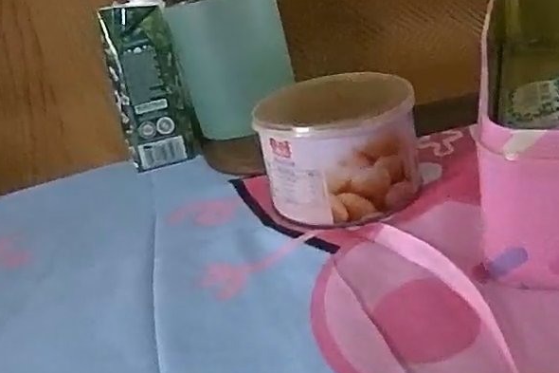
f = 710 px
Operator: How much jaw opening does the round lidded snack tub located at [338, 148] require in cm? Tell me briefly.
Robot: Maybe 7.9 centimeters.
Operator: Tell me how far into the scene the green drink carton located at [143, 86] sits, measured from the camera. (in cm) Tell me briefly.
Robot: 48.3 centimeters, roughly.
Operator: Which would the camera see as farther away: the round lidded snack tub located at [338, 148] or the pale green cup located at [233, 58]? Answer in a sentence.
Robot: The pale green cup is the farther one.
